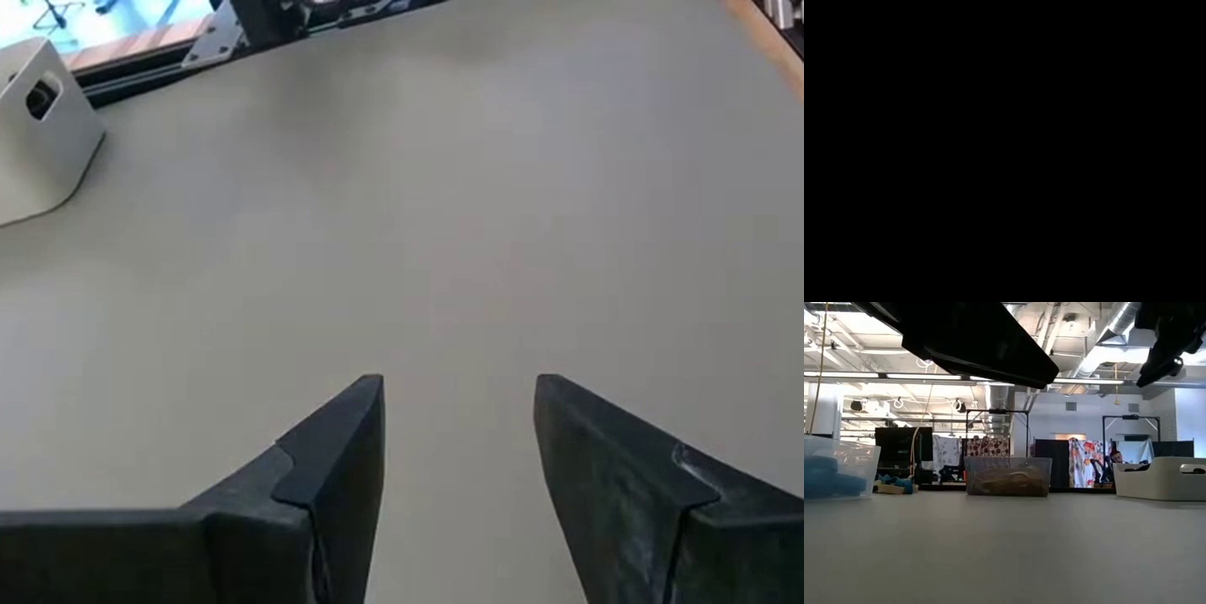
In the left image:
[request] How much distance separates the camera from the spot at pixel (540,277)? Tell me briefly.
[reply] About 249 mm.
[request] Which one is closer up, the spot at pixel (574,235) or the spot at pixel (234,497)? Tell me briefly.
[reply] The spot at pixel (234,497) is nearer.
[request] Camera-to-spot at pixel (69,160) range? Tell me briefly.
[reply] Around 428 mm.
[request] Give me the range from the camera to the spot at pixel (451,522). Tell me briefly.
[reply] The depth is 191 mm.
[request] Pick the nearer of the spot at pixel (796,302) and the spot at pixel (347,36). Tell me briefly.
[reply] Going with the spot at pixel (796,302).
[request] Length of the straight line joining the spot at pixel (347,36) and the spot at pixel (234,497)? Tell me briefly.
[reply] Somewhere around 480 mm.
